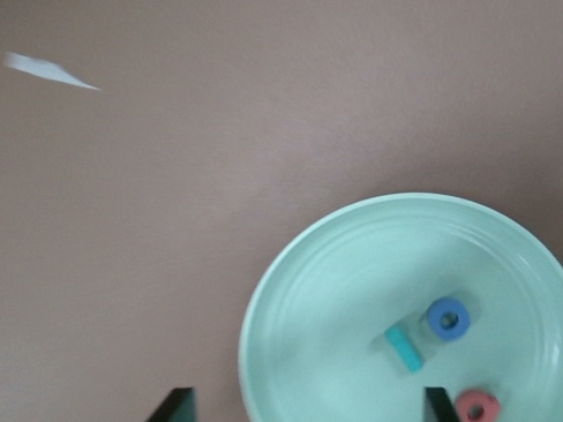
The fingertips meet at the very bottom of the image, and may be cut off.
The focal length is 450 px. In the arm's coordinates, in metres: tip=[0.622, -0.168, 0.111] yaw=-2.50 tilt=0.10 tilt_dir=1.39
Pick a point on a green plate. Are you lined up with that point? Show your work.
Green plate: pixel (313, 333)
Going straight down, the gripper lands at: (333, 308)
Error right in the picture ≈ -0.013 m
Error up in the picture ≈ -0.016 m
Picture right, in the arm's axes = (cos(yaw), sin(yaw)) = (cos(-2.50), sin(-2.50)) = (-0.801, -0.598)
Picture up, in the arm's axes = (-sin(yaw), cos(yaw)) = (0.598, -0.801)
Move = error right · picture right + error up · picture up = -0.013 · (-0.801, -0.598) + (-0.016) · (0.598, -0.801) = (0.001, 0.021) m
Target = tip + move = (0.622, -0.168) + (0.001, 0.021) = (0.623, -0.147) m
Length of the move = √(0.001² + 0.021²) = 0.021 m
Lined up (within 0.02 m)? 0.021 ≥ 0.02, so no
